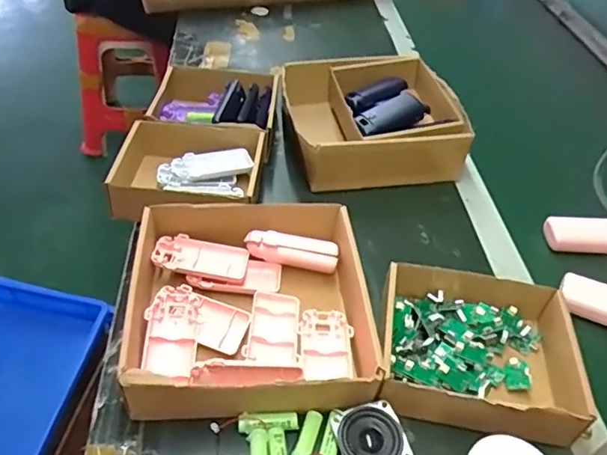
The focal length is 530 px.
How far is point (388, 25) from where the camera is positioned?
3.285 ft

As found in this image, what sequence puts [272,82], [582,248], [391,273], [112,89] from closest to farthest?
[391,273]
[582,248]
[272,82]
[112,89]

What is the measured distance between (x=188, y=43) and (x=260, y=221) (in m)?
0.49

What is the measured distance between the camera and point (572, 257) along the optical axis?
643mm

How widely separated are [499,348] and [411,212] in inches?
7.85

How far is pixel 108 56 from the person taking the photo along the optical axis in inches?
69.36

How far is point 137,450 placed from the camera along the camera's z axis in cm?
42.3

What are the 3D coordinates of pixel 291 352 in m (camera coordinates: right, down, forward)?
(-0.011, 0.115, 0.491)

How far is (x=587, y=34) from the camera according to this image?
41.27 inches

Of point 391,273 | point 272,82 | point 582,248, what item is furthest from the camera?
point 272,82

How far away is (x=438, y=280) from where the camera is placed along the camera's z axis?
0.53m

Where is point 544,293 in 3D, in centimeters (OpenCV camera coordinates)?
(23.4, 6.5, 53.5)

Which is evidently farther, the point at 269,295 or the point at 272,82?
the point at 272,82

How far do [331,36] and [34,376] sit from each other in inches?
31.35

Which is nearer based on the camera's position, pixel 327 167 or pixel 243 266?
pixel 243 266

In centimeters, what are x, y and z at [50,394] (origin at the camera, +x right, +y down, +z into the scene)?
(-43.6, 28.7, 89.6)

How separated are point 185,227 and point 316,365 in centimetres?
19.8

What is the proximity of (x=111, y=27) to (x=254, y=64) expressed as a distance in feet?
2.76

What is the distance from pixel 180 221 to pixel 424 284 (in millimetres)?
254

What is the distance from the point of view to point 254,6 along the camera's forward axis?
102.4 cm

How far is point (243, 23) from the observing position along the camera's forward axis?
37.82 inches

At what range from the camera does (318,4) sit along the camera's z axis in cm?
104.3

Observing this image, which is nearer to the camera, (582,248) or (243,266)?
(243,266)
